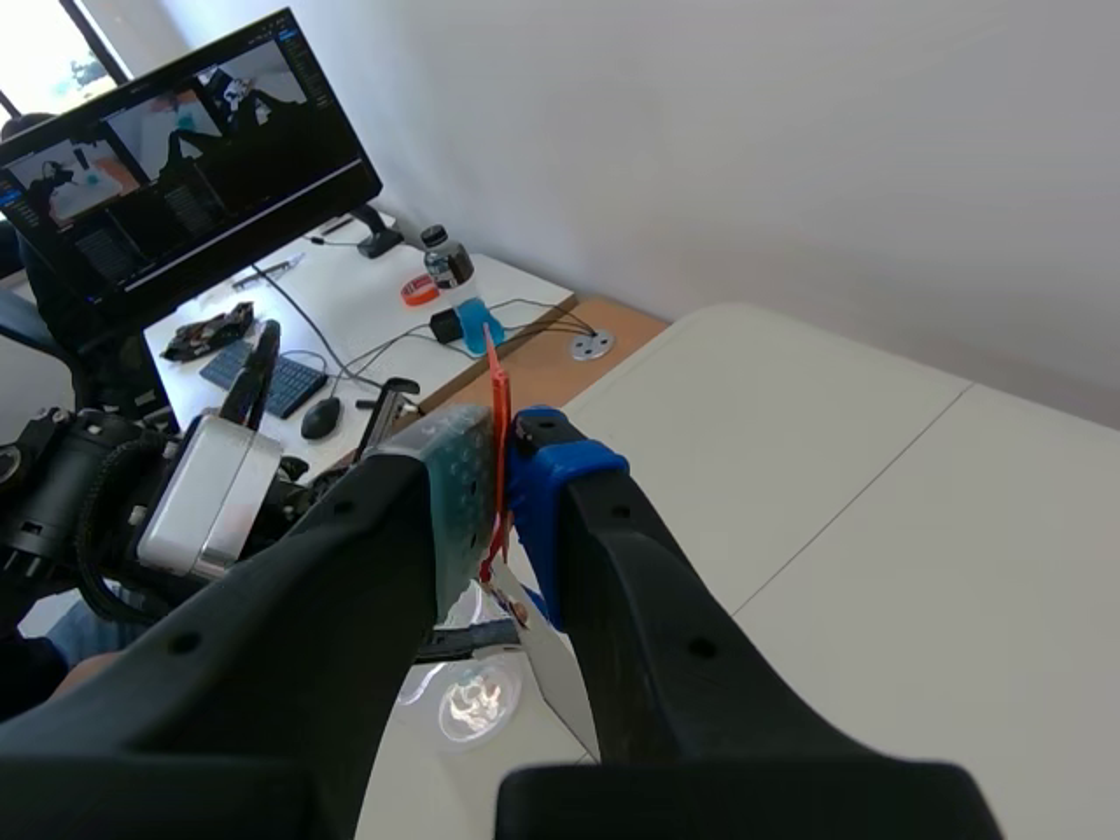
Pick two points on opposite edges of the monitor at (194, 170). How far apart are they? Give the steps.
Real span ≈ 60.4 cm
Opposite edges: (39, 253), (335, 96)
Span in pixels = sqrt((335 - 39)^2 + (253 - 96)^2) = 335 px
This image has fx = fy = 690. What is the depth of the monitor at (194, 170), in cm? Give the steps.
Depth = focal length * real span / span in pixels = 690 * 60.4 / 335 = 124.4 cm
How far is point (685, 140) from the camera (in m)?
0.806
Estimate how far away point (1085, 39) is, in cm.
44.7
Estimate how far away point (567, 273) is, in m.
1.259
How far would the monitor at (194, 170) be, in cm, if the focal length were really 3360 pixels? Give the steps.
Depth = focal length * real span / span in pixels = 3360 * 60.4 / 335 = 605.8 cm
